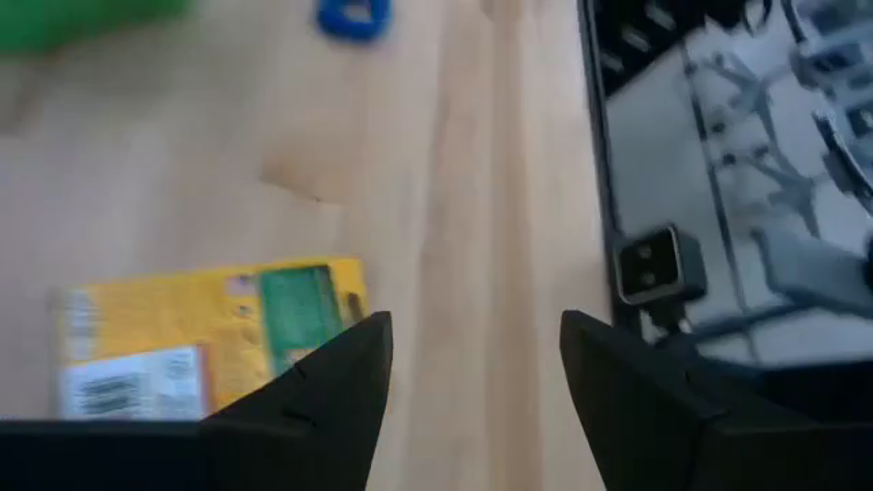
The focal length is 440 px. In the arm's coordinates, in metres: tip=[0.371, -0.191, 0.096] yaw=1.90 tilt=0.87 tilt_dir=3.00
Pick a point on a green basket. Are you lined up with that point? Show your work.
Green basket: pixel (41, 22)
Where the gripper would land if it went straight down: (348, 377)
Gap right in the picture ≈ -0.140 m
Gap up in the picture ≈ 0.127 m
Picture right, in the arm's axes = (cos(yaw), sin(yaw)) = (cos(1.90), sin(1.90)) = (-0.323, 0.946)
Picture up, in the arm's axes = (-sin(yaw), cos(yaw)) = (-0.946, -0.323)
Move = gap right · picture right + gap up · picture up = -0.140 · (-0.323, 0.946) + 0.127 · (-0.946, -0.323) = (-0.075, -0.173) m
New position = tip + move = (0.371, -0.191) + (-0.075, -0.173) = (0.296, -0.364) m
Distance to move = √((-0.075)² + (-0.173)²) = 0.189 m
Lined up (within 0.02 m)? 0.189 ≥ 0.02, so no
